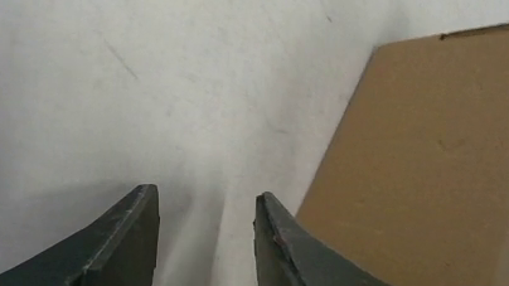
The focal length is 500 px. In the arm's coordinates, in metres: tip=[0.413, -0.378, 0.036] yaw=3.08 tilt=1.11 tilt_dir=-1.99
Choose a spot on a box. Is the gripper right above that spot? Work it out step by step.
Box: pixel (471, 170)
Spot straight below the gripper: (175, 200)
Error right in the picture ≈ 0.083 m
Error up in the picture ≈ 0.011 m
Picture right, in the arm's axes = (cos(yaw), sin(yaw)) = (cos(3.08), sin(3.08)) = (-0.998, 0.062)
Picture up, in the arm's axes = (-sin(yaw), cos(yaw)) = (-0.062, -0.998)
Move = error right * picture right + error up * picture up = 0.083 * (-0.998, 0.062) + 0.011 * (-0.062, -0.998) = (-0.084, -0.006) m
Goal = tip + move = (0.413, -0.378) + (-0.084, -0.006) = (0.329, -0.384) m
Distance to move = sqrt((-0.084)^2 + (-0.006)^2) = 0.084 m
Lined up (within 0.02 m)? 0.084 >= 0.02, so no
